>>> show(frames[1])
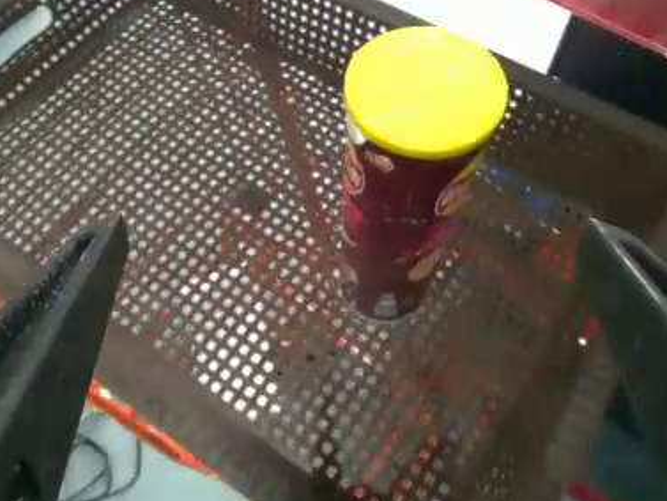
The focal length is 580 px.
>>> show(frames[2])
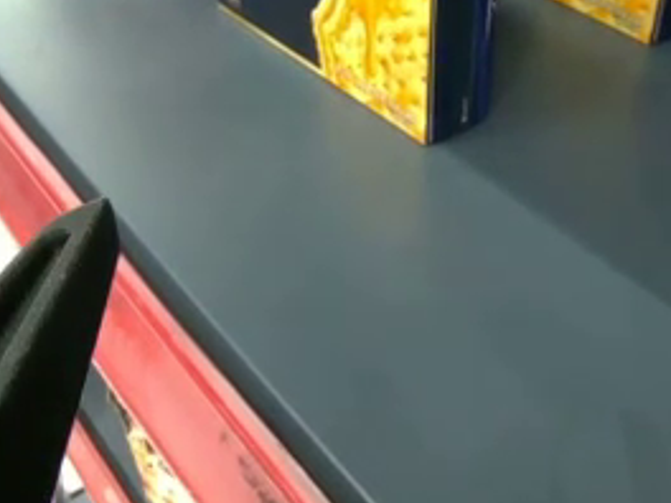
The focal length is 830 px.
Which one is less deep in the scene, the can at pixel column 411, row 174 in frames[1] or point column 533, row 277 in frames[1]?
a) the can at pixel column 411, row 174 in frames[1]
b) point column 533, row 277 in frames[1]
a
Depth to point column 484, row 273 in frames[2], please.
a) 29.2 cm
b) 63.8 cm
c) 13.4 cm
a
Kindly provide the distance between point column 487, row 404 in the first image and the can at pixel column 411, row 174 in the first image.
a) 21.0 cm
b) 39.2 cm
a
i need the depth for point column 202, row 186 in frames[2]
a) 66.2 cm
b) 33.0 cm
b
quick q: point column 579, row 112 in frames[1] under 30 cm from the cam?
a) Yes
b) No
b
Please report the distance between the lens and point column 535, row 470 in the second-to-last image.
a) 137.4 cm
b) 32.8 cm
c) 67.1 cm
b
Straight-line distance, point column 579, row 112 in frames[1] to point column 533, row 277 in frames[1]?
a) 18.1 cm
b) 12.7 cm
b
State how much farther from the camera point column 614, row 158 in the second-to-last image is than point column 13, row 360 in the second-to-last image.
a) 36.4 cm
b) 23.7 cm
a
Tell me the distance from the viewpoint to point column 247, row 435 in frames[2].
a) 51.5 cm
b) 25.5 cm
b
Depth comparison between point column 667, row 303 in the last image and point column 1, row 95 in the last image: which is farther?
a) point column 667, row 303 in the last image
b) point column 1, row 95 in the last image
b
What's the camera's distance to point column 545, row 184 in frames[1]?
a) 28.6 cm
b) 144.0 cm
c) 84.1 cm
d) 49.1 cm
d
